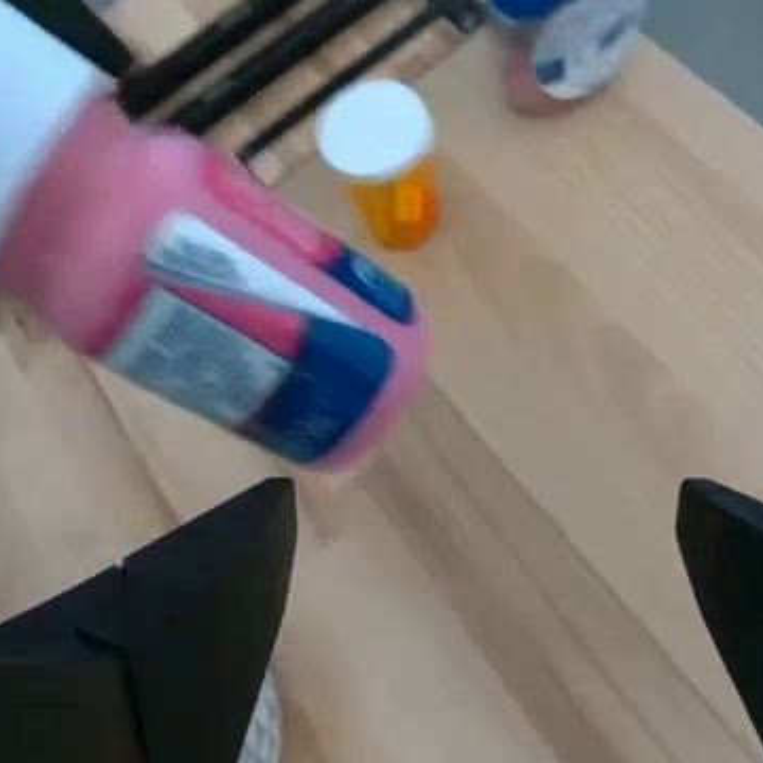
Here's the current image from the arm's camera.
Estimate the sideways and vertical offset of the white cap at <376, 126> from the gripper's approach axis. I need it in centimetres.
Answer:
3.2 centimetres to the left / 5.6 centimetres up
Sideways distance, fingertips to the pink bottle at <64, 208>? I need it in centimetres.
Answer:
6.1 centimetres to the left
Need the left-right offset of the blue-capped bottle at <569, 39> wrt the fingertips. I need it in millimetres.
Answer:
48 millimetres to the right
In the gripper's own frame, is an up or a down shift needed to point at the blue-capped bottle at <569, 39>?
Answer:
up
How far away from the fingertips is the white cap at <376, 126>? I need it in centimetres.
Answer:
20.6 centimetres
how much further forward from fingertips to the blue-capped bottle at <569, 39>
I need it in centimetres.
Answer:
23.0 centimetres
